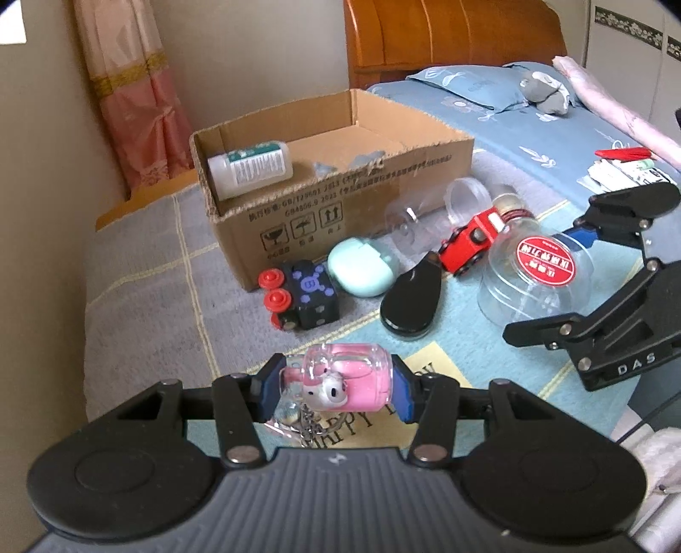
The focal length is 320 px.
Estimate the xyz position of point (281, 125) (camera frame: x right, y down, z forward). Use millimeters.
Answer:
(-79, -228, 406)

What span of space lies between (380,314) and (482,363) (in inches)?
3.26

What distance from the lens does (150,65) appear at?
57.2cm

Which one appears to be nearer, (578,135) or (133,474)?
(133,474)

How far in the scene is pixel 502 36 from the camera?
3.571 ft

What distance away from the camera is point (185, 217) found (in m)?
0.34

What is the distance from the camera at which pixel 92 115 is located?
559 mm

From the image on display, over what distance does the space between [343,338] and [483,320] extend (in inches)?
4.28

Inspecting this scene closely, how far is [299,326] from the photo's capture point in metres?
0.23

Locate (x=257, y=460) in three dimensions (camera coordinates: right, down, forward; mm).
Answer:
(-17, 37, 58)

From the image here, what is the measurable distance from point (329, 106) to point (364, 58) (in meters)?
0.81

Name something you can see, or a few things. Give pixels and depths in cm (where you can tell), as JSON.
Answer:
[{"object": "rolled pink cloth", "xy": [613, 115]}, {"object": "blue floral pillow", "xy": [471, 87], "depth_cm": 87.6}, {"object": "orange wooden headboard", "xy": [451, 33], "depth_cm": 100.9}, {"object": "grey soft toy", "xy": [544, 91], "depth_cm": 80.1}, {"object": "pink curtain", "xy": [136, 93], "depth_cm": 59.8}]

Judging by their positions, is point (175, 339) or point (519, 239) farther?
point (175, 339)

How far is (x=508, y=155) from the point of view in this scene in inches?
25.31

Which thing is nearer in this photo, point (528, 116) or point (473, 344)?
point (473, 344)

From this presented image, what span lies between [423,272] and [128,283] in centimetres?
28.1

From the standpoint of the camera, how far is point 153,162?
74.1 cm

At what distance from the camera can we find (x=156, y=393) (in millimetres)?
82
